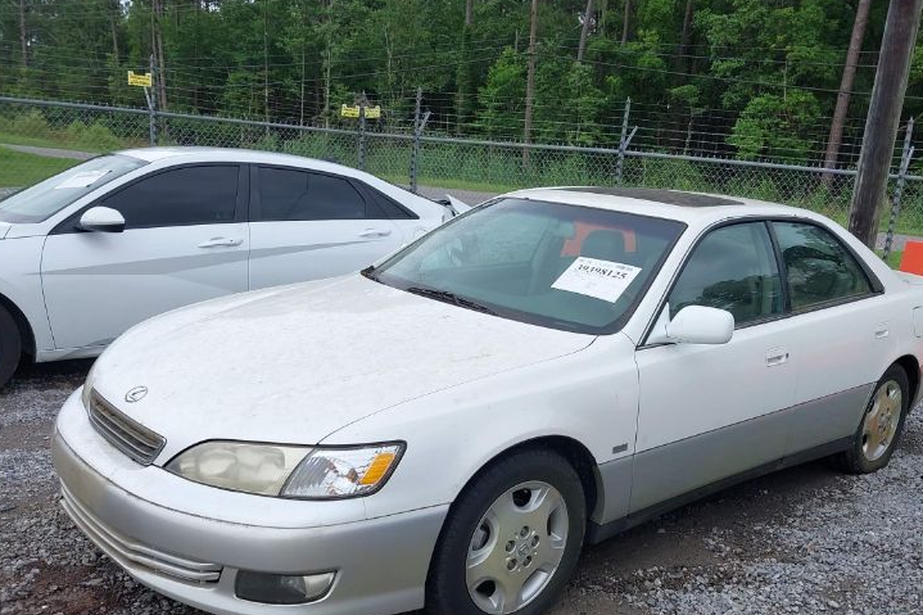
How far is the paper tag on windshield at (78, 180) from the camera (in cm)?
571.1
